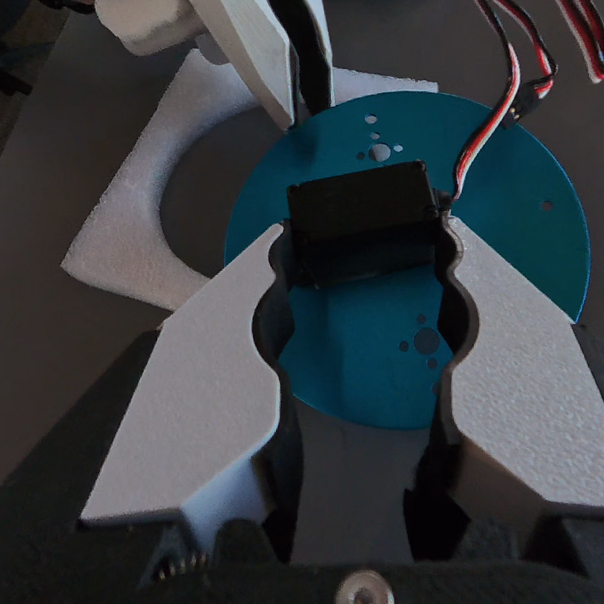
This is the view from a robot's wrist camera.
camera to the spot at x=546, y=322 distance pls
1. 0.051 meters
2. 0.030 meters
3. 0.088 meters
3
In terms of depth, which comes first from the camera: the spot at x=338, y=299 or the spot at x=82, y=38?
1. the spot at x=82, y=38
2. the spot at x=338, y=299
2
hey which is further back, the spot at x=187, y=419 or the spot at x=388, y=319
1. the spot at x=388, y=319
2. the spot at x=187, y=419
1
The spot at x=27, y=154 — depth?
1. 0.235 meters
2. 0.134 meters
1
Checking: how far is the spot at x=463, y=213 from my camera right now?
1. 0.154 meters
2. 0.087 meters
1
